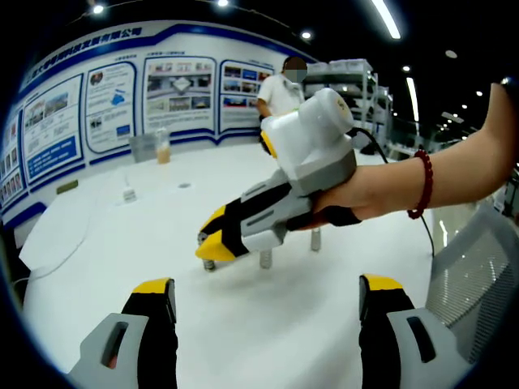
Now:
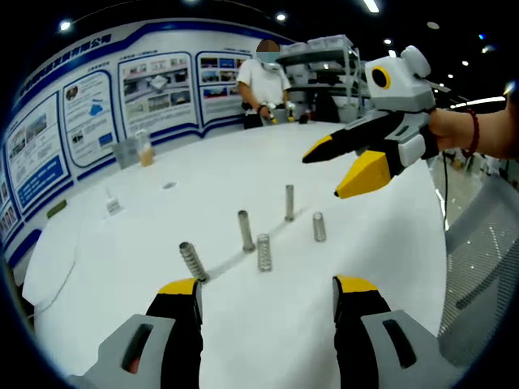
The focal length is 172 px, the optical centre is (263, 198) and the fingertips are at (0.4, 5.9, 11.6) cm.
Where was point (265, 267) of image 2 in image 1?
[266, 264]
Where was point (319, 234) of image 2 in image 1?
[315, 244]
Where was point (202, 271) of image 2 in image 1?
[210, 261]
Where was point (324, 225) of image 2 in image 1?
[321, 237]
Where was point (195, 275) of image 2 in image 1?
[204, 263]
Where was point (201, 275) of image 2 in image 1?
[209, 264]
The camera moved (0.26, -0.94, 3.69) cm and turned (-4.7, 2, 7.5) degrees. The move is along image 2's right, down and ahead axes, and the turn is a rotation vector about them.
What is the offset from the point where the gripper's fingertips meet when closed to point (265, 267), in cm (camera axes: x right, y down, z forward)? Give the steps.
In image 1: (266, 264)
Lens distortion: small
With the camera's turn undone = (266, 264) rotated by (4.7, -2, -7.5) degrees = (267, 248)
Parallax in y = 248 − 267 = -19 px
Pixels from centre = 248 − 198 = 50 px
Depth = (focal length × move down − pixels from centre × move ahead) ÷ parallax = (172 × (-0.94) − 50 × 3.69) ÷ (-19) = (-161.68 − 184.5) ÷ (-19) = -346.18 ÷ (-19) = 18.2 cm
Right of the camera ≈ 0.2 cm
Down from the camera ≈ 7.7 cm
From the fingertips = (right, down, depth) − fingertips = (0.2, 7.7, 18.2) − (0.4, 5.9, 11.6) = (-0.2, 1.8, 6.6) cm
If I closed now, would that point be between the fingertips? no
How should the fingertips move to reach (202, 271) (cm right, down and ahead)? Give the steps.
In image 1: (210, 261)
Lens distortion: too large to triangulate
Depth by eye ≈ 17.0 cm
Right of the camera ≈ -6.8 cm
Down from the camera ≈ 8.0 cm
From the fingertips = (right, down, depth) − fingertips = (-6.8, 8.0, 17.0) − (0.4, 5.9, 11.6) = (-7.2, 2.1, 5.4) cm
If I closed now, would that point be between the fingertips? no
